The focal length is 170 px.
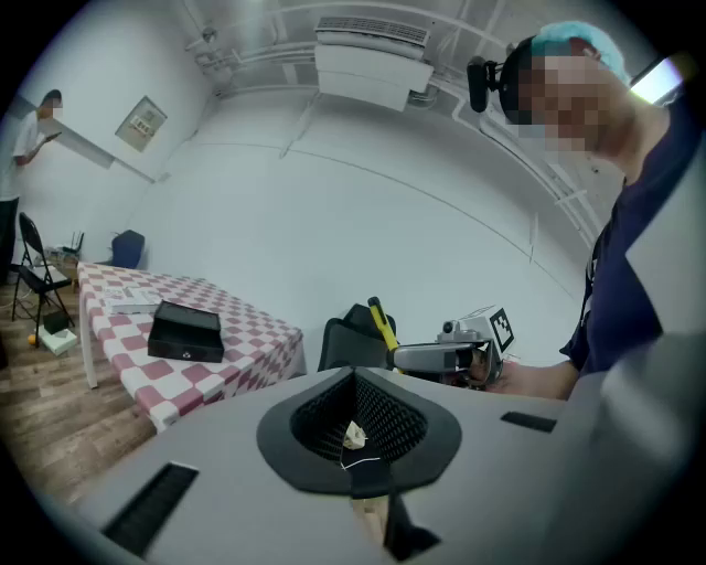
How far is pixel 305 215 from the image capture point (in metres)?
1.20

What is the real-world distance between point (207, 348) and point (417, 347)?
586mm

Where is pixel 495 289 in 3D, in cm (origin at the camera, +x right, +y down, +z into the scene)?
(121.9, 5.8, 115.4)

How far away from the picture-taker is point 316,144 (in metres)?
1.24

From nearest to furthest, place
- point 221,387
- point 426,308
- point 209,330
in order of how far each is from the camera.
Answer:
point 221,387 < point 209,330 < point 426,308

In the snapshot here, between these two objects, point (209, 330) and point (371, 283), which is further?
point (371, 283)

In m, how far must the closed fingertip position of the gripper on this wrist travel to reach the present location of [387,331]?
0.09

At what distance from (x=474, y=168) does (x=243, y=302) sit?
239.8 cm

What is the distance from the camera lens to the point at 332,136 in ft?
4.08

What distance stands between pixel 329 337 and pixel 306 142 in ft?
5.51

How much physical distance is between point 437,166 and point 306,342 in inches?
72.99

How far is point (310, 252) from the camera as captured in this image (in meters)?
1.18

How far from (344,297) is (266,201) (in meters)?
1.02

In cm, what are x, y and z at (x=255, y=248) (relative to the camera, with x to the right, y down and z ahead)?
(-75.6, -26.7, 118.2)

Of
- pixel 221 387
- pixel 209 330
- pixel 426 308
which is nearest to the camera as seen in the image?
pixel 221 387

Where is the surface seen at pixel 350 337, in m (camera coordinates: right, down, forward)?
(-0.012, 0.341, 1.013)

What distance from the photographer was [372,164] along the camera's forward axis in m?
1.22

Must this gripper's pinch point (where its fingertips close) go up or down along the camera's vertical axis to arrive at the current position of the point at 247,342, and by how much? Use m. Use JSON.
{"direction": "down", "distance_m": 0.216}

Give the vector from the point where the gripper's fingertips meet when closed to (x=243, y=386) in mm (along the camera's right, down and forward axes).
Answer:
(-423, 344, 398)

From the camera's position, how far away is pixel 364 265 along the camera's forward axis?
1.17m

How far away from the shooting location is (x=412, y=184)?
1.21 metres

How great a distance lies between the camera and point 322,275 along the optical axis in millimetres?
1171

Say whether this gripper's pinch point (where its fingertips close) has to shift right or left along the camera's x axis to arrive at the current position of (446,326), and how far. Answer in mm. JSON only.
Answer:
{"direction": "right", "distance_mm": 143}

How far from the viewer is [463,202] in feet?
3.95

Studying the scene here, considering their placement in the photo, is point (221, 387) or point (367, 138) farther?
point (367, 138)

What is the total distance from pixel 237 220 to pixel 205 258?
45.3 cm

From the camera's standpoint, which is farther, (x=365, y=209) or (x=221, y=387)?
(x=365, y=209)
